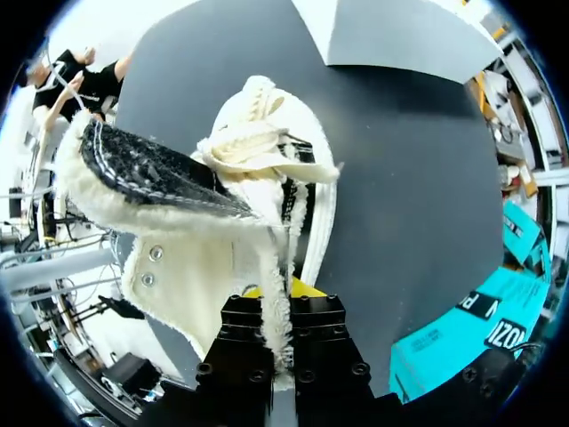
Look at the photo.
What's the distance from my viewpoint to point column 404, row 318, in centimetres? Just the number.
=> 18.6
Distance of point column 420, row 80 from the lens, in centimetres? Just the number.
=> 17.5
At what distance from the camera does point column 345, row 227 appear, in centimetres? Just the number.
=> 19.1
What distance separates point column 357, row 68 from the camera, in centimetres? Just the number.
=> 18.3
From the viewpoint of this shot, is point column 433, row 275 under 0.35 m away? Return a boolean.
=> True
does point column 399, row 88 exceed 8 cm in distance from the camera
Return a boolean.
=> True
